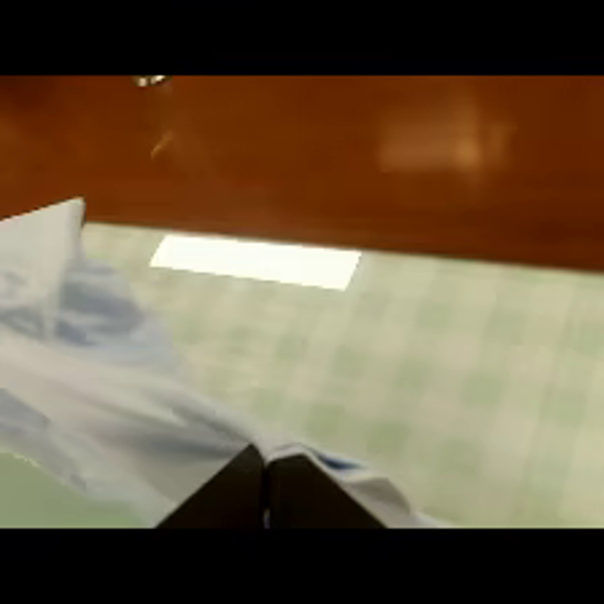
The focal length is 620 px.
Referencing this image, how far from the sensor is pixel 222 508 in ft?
0.464

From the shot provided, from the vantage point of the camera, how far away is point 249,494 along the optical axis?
152 millimetres
